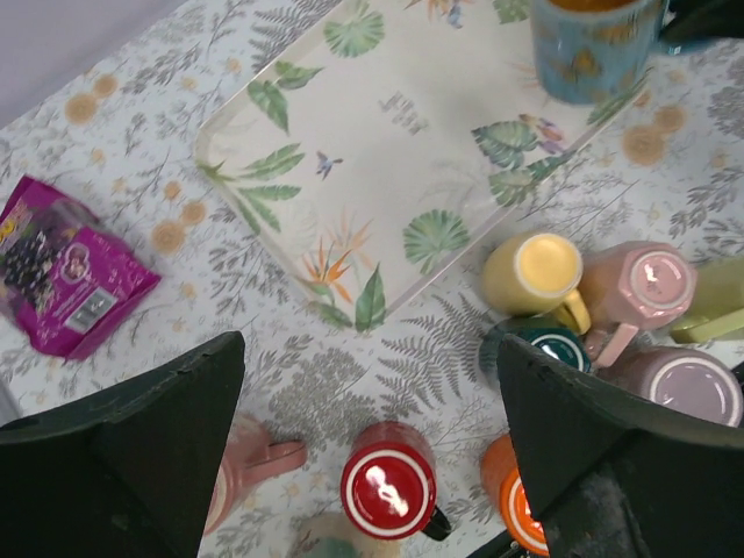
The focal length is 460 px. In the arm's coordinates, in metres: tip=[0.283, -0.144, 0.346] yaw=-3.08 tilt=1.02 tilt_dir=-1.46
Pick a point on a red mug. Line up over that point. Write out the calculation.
Red mug: pixel (388, 481)
Where the gripper would land: (396, 350)
Gap right in the picture ≈ -0.003 m
Gap up in the picture ≈ -0.110 m
Picture right, in the arm's axes = (cos(yaw), sin(yaw)) = (cos(-3.08), sin(-3.08)) = (-0.998, -0.062)
Picture up, in the arm's axes = (-sin(yaw), cos(yaw)) = (0.062, -0.998)
Move = gap right * picture right + gap up * picture up = -0.003 * (-0.998, -0.062) + (-0.110) * (0.062, -0.998) = (-0.004, 0.110) m
New position = tip + move = (0.283, -0.144) + (-0.004, 0.110) = (0.279, -0.034) m
Length of the move = sqrt((-0.004)^2 + 0.110^2) = 0.110 m
Lined up before moving (within 0.02 m)? 0.110 >= 0.02, so no
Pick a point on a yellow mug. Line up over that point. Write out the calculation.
Yellow mug: pixel (530, 278)
Where the gripper would land: (396, 350)
Gap right in the picture ≈ 0.115 m
Gap up in the picture ≈ 0.060 m
Picture right, in the arm's axes = (cos(yaw), sin(yaw)) = (cos(-3.08), sin(-3.08)) = (-0.998, -0.062)
Picture up, in the arm's axes = (-sin(yaw), cos(yaw)) = (0.062, -0.998)
Move = gap right * picture right + gap up * picture up = 0.115 * (-0.998, -0.062) + 0.060 * (0.062, -0.998) = (-0.111, -0.067) m
New position = tip + move = (0.283, -0.144) + (-0.111, -0.067) = (0.172, -0.211) m
Length of the move = sqrt((-0.111)^2 + (-0.067)^2) = 0.130 m
Lined up before moving (within 0.02 m)? 0.130 >= 0.02, so no
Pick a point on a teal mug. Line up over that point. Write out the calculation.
Teal mug: pixel (589, 52)
Where the gripper would land: (396, 350)
Gap right in the picture ≈ 0.131 m
Gap up in the picture ≈ 0.190 m
Picture right, in the arm's axes = (cos(yaw), sin(yaw)) = (cos(-3.08), sin(-3.08)) = (-0.998, -0.062)
Picture up, in the arm's axes = (-sin(yaw), cos(yaw)) = (0.062, -0.998)
Move = gap right * picture right + gap up * picture up = 0.131 * (-0.998, -0.062) + 0.190 * (0.062, -0.998) = (-0.119, -0.198) m
New position = tip + move = (0.283, -0.144) + (-0.119, -0.198) = (0.164, -0.342) m
Length of the move = sqrt((-0.119)^2 + (-0.198)^2) = 0.231 m
Lined up before moving (within 0.02 m)? 0.231 >= 0.02, so no
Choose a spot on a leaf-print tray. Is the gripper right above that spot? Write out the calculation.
Leaf-print tray: pixel (393, 134)
Where the gripper would land: (396, 350)
Gap right in the picture ≈ -0.002 m
Gap up in the picture ≈ 0.237 m
Picture right, in the arm's axes = (cos(yaw), sin(yaw)) = (cos(-3.08), sin(-3.08)) = (-0.998, -0.062)
Picture up, in the arm's axes = (-sin(yaw), cos(yaw)) = (0.062, -0.998)
Move = gap right * picture right + gap up * picture up = -0.002 * (-0.998, -0.062) + 0.237 * (0.062, -0.998) = (0.017, -0.236) m
New position = tip + move = (0.283, -0.144) + (0.017, -0.236) = (0.300, -0.380) m
Length of the move = sqrt(0.017^2 + (-0.236)^2) = 0.237 m
Lined up (within 0.02 m)? 0.237 >= 0.02, so no
